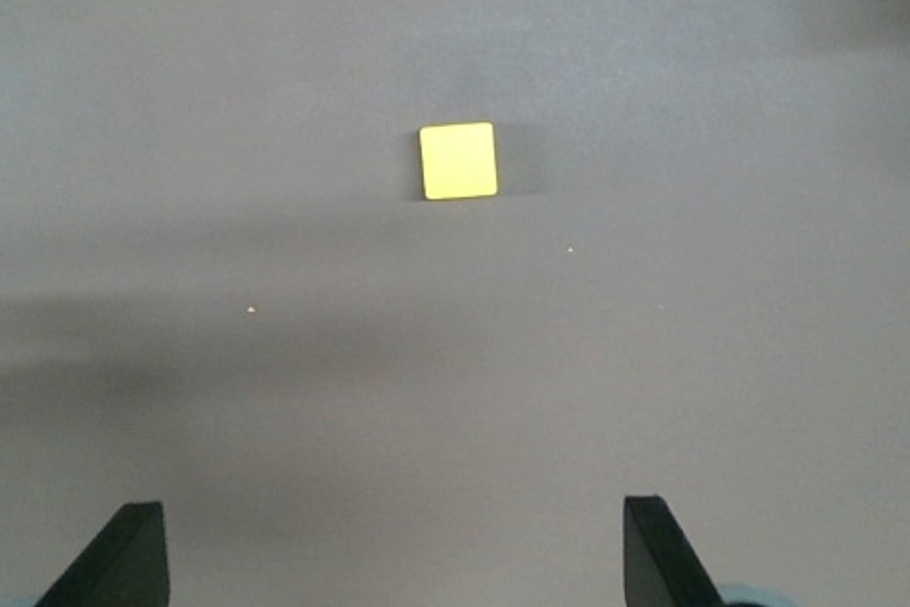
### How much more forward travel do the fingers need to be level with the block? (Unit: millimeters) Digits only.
377

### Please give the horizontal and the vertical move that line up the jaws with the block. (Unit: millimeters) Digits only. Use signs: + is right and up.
+21, +70

